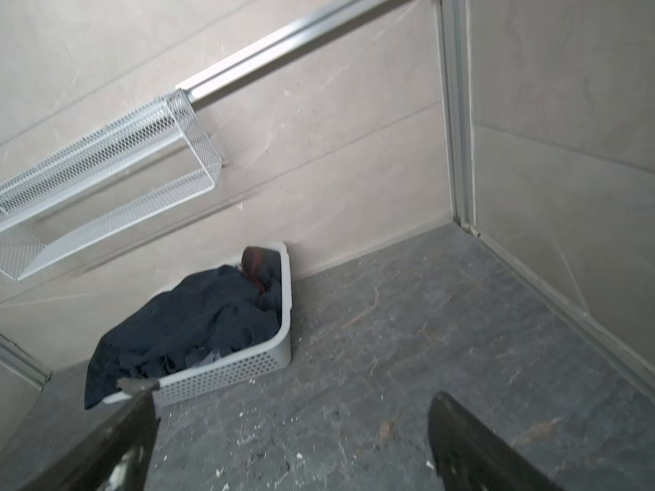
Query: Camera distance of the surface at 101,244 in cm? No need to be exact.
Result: about 55cm
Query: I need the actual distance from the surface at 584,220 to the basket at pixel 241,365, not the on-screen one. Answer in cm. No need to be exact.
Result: about 51cm
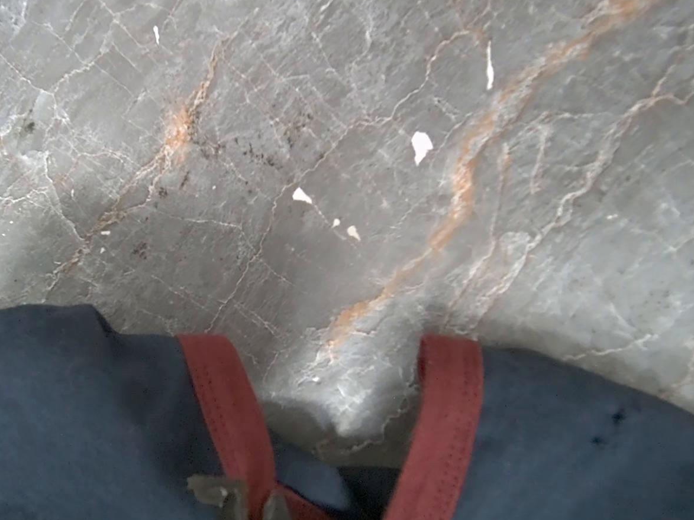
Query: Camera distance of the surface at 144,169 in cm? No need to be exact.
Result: about 15cm
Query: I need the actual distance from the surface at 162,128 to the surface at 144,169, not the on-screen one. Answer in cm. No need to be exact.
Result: about 2cm
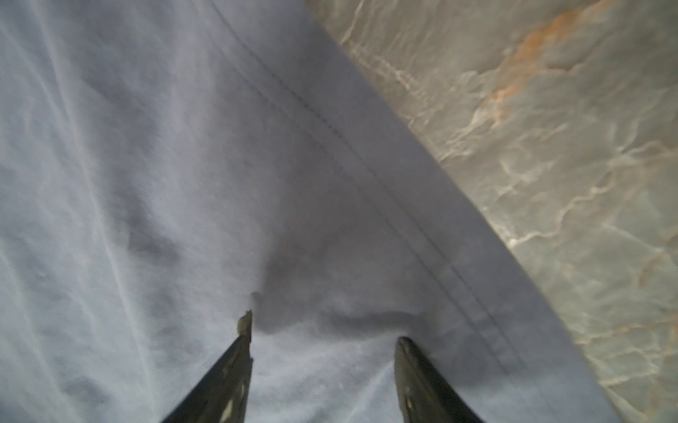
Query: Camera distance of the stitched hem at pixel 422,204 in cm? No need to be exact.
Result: about 8cm
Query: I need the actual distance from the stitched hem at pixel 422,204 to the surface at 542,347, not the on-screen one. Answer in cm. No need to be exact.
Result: about 6cm
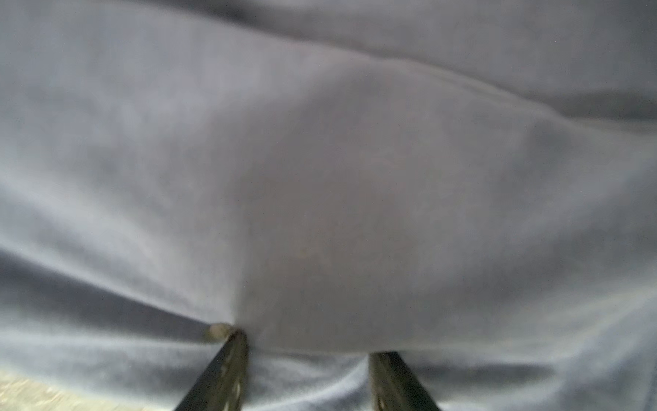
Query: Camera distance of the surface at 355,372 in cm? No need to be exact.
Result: about 10cm
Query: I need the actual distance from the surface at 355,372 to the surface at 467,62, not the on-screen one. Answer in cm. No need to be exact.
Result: about 10cm
